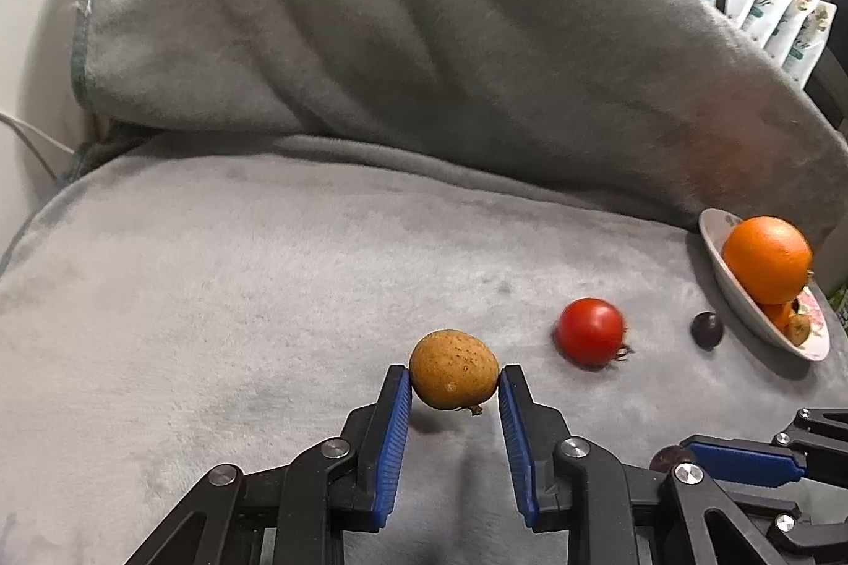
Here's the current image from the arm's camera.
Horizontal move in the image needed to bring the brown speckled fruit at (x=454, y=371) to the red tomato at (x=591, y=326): right.
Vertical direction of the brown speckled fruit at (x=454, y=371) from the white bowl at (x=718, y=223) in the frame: down
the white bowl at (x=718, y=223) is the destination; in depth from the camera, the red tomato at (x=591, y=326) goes farther
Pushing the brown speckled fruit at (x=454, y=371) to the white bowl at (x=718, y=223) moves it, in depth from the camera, farther
